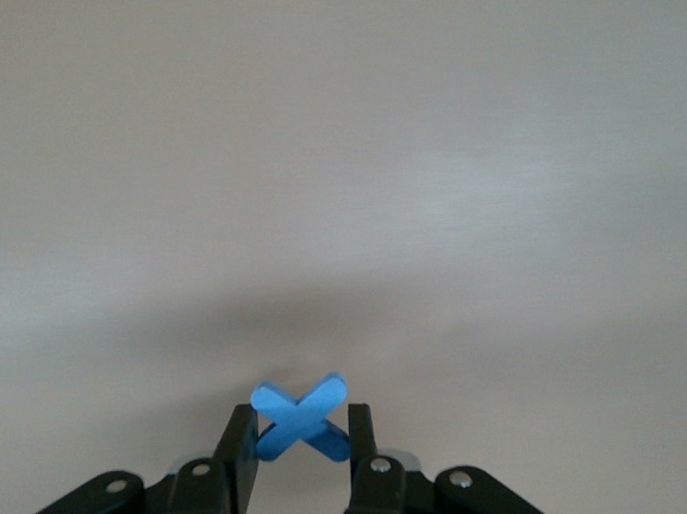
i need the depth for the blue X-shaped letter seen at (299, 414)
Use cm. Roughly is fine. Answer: Depth: 15 cm.
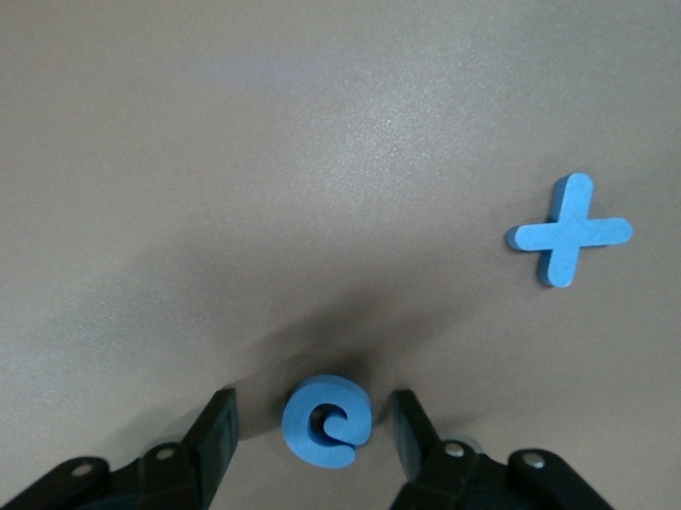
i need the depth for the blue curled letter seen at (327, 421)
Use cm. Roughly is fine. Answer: Depth: 15 cm.
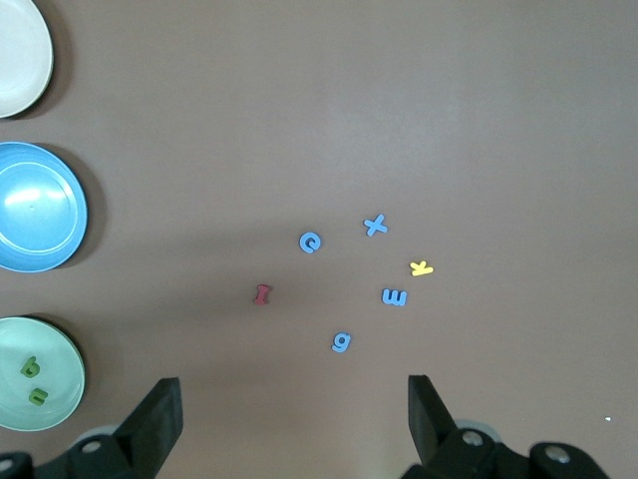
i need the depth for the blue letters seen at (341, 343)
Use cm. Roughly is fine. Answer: Depth: 63 cm.
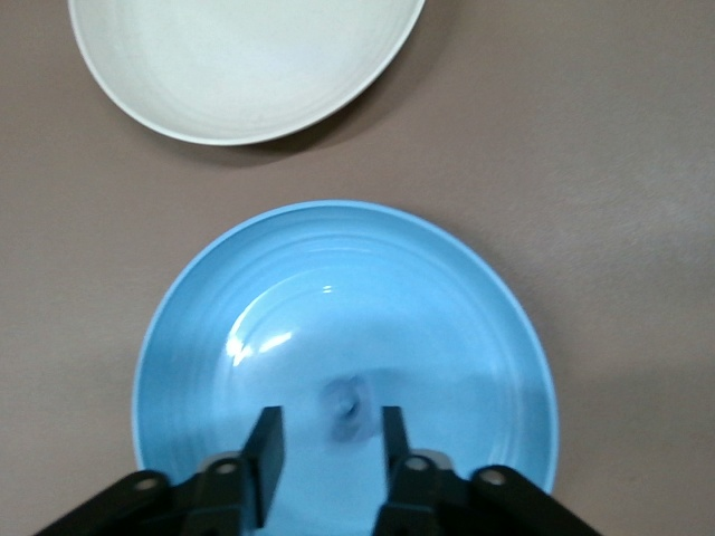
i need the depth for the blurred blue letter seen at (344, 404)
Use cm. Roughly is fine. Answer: Depth: 21 cm.
